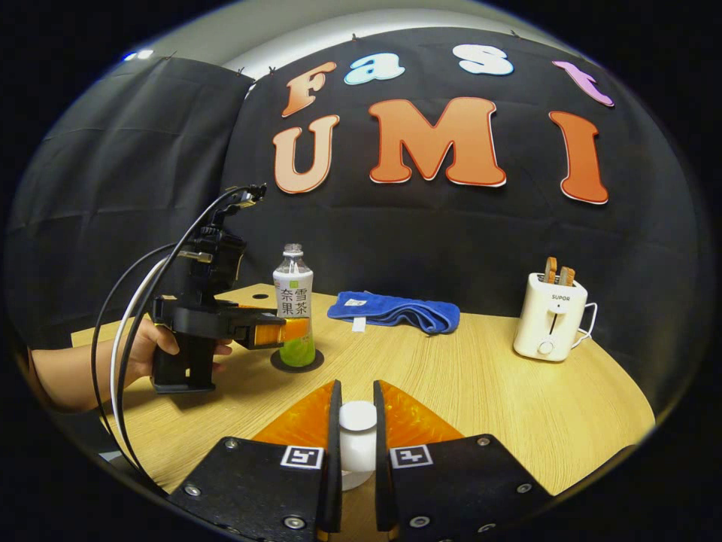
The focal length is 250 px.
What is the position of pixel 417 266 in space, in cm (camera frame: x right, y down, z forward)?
(15.2, -1.5, 63.3)

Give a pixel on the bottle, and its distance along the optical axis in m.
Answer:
(294,300), 0.307 m

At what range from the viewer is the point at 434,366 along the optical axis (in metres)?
0.37

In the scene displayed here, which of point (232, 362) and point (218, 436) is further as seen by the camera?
point (232, 362)

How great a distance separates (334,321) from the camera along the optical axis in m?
0.58

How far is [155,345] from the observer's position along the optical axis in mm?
167

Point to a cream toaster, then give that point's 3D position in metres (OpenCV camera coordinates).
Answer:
(546, 325), at (0.324, 0.104, 0.313)

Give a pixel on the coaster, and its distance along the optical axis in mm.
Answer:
[280, 363], 364 mm

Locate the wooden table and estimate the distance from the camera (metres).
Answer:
[510,399], 0.243 metres

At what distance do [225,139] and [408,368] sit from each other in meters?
1.23

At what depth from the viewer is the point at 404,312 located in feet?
1.85

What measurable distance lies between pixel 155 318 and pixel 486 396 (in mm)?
425

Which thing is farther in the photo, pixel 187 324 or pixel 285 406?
pixel 285 406

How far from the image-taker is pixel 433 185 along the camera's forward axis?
557 millimetres

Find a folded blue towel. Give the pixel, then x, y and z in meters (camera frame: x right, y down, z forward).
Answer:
(397, 311), at (0.088, 0.110, 0.564)

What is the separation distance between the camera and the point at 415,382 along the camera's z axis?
0.32 m

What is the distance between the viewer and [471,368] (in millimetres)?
347

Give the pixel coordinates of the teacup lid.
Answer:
(357, 440)

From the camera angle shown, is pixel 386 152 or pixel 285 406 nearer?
pixel 285 406

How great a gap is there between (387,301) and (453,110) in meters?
0.65

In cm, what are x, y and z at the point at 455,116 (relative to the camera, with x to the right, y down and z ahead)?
(25.3, -46.7, 47.1)

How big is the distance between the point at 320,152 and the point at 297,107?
0.31 meters

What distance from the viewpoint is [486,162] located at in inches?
18.60
